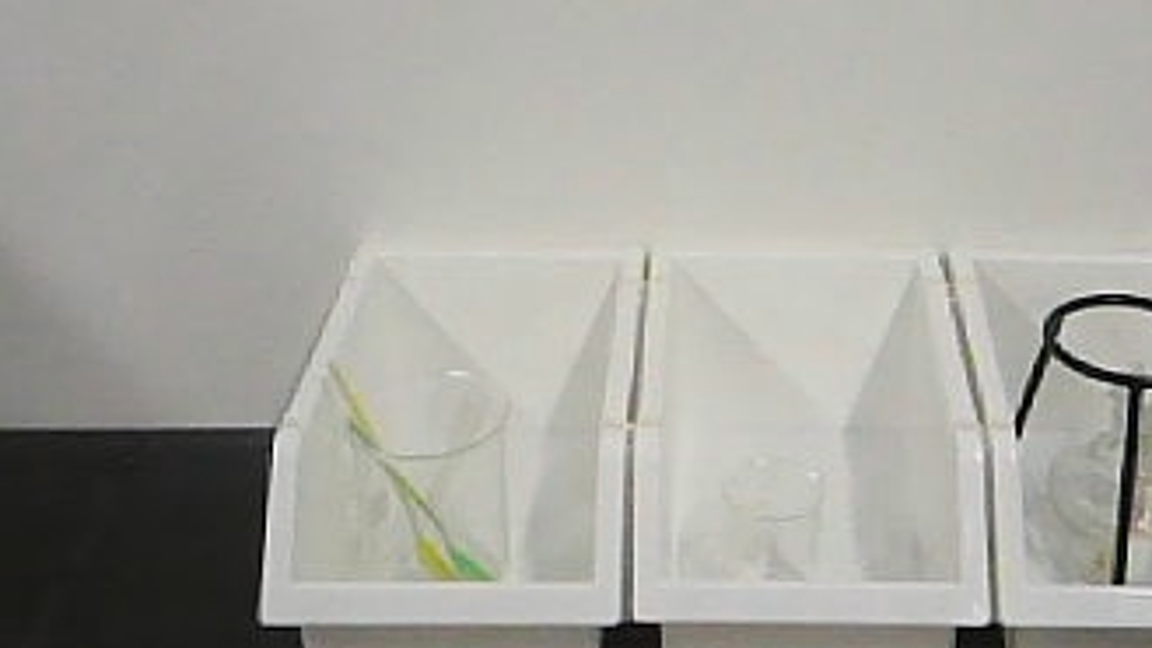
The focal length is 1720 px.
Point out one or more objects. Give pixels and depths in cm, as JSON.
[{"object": "yellow green plastic dropper", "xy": [439, 544], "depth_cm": 84.0}, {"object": "clear glass flask", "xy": [1080, 443], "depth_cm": 94.7}, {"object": "small clear glass beaker", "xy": [768, 502], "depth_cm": 88.5}, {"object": "black wire tripod stand", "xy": [1129, 341], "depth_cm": 92.0}]
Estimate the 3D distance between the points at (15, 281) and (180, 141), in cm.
13.3
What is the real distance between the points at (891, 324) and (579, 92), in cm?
20.7
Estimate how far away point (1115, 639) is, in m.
0.75
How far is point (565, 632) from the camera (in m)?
0.75
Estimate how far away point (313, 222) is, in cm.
91.1
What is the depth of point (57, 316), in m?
0.94
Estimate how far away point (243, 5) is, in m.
0.86
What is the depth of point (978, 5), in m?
0.86
